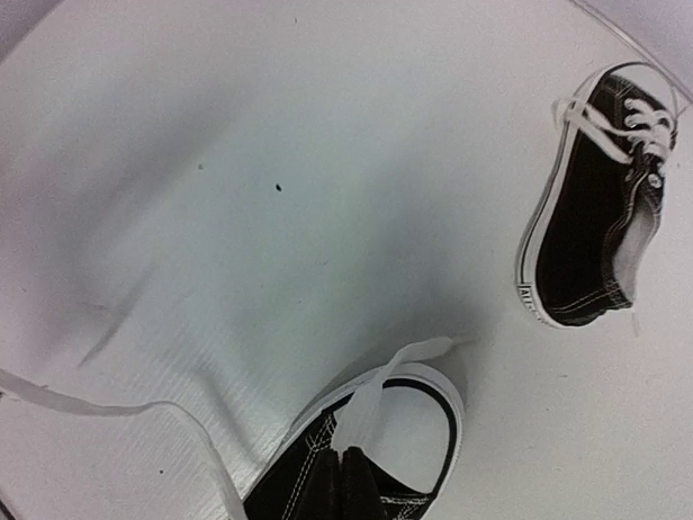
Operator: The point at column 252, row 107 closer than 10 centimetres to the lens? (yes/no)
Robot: No
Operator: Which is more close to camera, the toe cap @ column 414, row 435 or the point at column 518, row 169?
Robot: The toe cap @ column 414, row 435
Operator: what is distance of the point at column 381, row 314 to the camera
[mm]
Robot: 227 millimetres
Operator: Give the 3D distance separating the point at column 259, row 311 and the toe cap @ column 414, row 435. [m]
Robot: 0.114 metres
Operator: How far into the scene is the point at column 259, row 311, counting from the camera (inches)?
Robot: 8.9 inches
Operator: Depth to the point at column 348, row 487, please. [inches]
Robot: 2.8 inches
